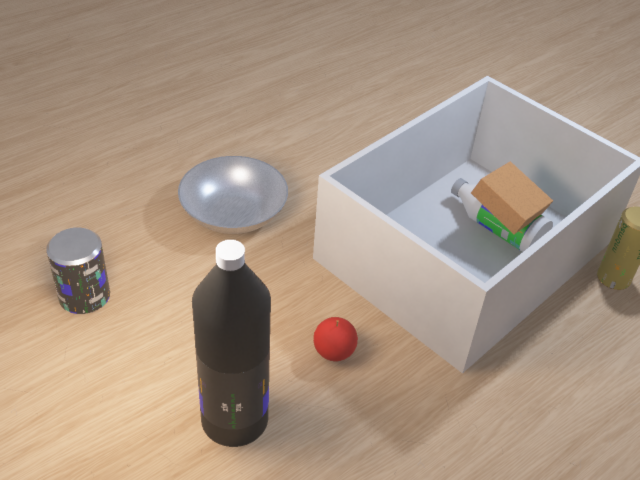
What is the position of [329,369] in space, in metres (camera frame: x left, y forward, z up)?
(-0.013, 1.146, -0.180)

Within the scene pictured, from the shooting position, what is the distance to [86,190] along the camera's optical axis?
1.383 m

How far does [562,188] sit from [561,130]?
0.106 m

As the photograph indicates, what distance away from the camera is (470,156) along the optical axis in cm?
149.3

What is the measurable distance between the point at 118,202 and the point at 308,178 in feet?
1.065

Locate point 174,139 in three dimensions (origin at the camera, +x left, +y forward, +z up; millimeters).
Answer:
(264, 1495, 182)

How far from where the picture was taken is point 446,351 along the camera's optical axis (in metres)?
1.157

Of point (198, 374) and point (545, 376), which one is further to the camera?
point (545, 376)

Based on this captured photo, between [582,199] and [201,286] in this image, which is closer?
[201,286]

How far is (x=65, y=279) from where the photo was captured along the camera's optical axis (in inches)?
44.72

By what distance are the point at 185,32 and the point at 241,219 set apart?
0.602 meters

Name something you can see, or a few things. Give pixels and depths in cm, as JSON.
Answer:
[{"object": "can", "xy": [78, 270], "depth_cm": 112.5}, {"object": "bowl", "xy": [233, 194], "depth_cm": 138.9}]

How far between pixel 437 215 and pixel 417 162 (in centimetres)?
9.8

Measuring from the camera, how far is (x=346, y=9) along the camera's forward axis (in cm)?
187.0

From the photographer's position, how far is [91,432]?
1.054 m

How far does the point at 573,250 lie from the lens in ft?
4.022

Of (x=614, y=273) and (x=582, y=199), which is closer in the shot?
(x=614, y=273)

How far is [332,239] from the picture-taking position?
1.233 meters
